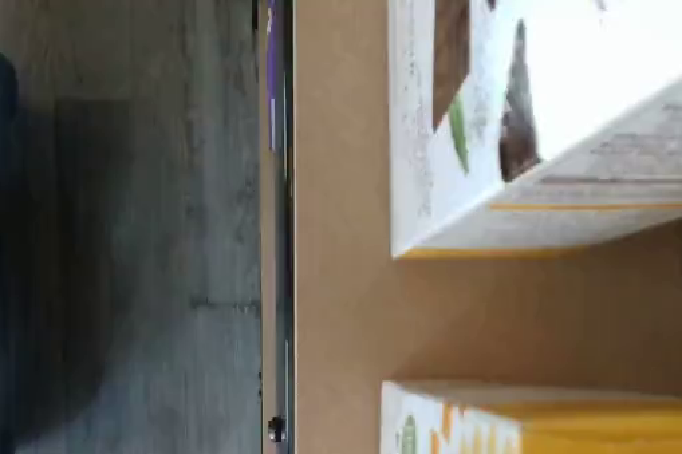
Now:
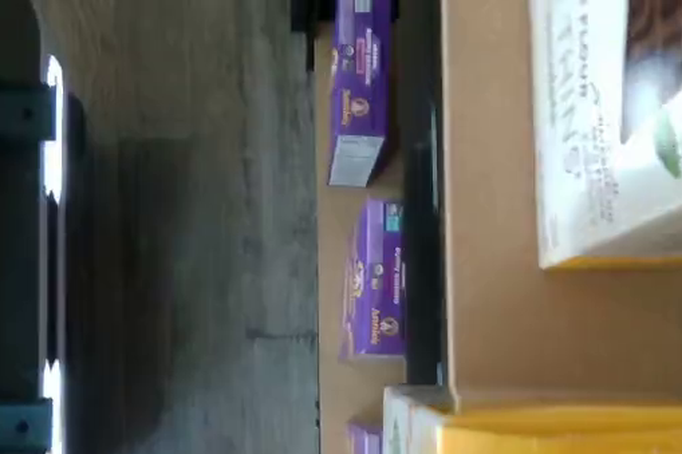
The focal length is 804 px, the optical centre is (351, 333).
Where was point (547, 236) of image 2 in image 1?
[395, 225]
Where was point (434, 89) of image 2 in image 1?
[286, 60]
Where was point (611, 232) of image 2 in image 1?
[430, 227]
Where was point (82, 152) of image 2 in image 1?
[12, 113]
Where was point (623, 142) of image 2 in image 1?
[434, 130]
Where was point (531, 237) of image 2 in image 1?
[383, 224]
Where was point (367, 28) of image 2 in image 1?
out of view
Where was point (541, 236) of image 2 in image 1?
[392, 224]
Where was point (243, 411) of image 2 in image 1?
[185, 381]
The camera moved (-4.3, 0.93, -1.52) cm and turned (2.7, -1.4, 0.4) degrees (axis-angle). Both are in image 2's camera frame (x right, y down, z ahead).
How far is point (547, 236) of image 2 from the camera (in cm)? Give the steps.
Same point in image 1: (395, 225)
Lens distortion: small
With the camera's turn undone = (395, 225) rotated by (-2.7, 1.4, -0.4) degrees = (414, 263)
Disparity in x = 414 - 547 = -133 px
Pixels from centre = 414 - 351 = 63 px
Depth = (focal length * move right - pixels from centre * move ahead) / disparity = (804 * (-4.3) - 63 * (-1.52)) / (-133) = (-3457.2 - (-95.76)) / (-133) = -3361.44 / (-133) = 25.3 cm
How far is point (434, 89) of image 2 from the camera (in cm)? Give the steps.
Same point in image 1: (286, 60)
Lens distortion: small
With the camera's turn undone = (286, 60) rotated by (-2.7, 1.4, -0.4) degrees = (305, 102)
Disparity in x = 305 - 434 = -129 px
Pixels from centre = 305 - 351 = -46 px
Depth = (focal length * move right - pixels from centre * move ahead) / disparity = (804 * (-4.3) - (-46) * (-1.52)) / (-129) = (-3457.2 - 69.92) / (-129) = -3527.12 / (-129) = 27.3 cm
